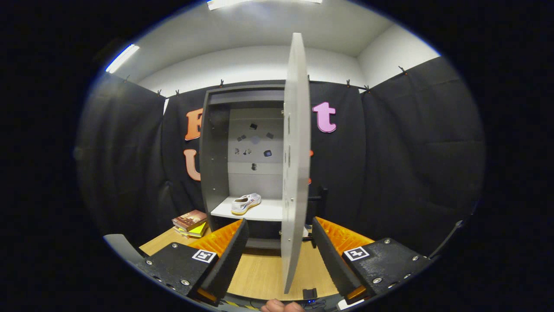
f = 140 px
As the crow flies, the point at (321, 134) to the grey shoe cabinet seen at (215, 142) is 76.5 centimeters.
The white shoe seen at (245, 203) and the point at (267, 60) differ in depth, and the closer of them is the white shoe seen at (245, 203).
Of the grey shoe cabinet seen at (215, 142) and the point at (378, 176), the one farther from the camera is the point at (378, 176).
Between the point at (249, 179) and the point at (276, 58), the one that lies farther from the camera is the point at (276, 58).
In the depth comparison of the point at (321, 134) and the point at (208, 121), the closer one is the point at (208, 121).
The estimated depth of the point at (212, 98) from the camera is 55.0 centimeters.
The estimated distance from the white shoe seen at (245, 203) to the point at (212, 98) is 59.6 centimeters.
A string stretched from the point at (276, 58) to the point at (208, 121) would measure 121.1 centimeters.
